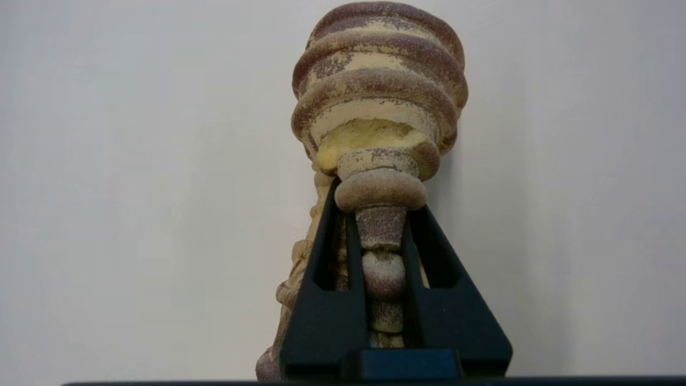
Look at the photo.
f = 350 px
Check whether pixel [281, 239] lies at a greater depth than pixel [58, 197].
No.
I want to know how far pixel [425, 65] is from the camera. (in cm) Spell it out.
Ten centimetres.
Say the depth of pixel [199, 169]. (in cm) Spell it out.
Nineteen centimetres.
Depth to pixel [475, 41], please. (in cm) Spell it out.
Eighteen centimetres.
What depth would a depth sensor at the camera report for pixel [74, 291], in cm? Spell it out.
Nineteen centimetres.
How far away does pixel [217, 161] sit from the point where this was shot, in cm? Spell it out.
Nineteen centimetres.
